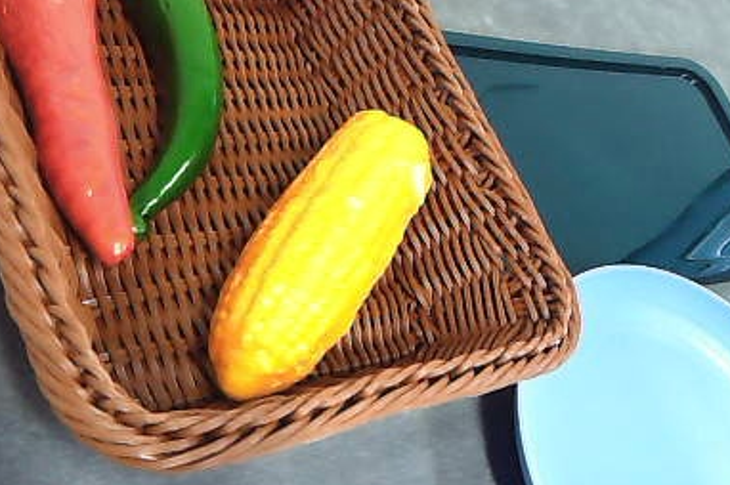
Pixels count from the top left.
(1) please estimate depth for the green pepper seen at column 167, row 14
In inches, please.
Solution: Approximately 13 inches.
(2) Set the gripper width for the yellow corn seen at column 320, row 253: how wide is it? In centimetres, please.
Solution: Something like 4 centimetres.
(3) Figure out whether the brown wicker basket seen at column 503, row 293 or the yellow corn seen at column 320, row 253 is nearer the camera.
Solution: It looks like the yellow corn is nearer.
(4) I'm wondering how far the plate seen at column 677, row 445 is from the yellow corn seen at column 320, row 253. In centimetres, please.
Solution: I'd say 21 centimetres.
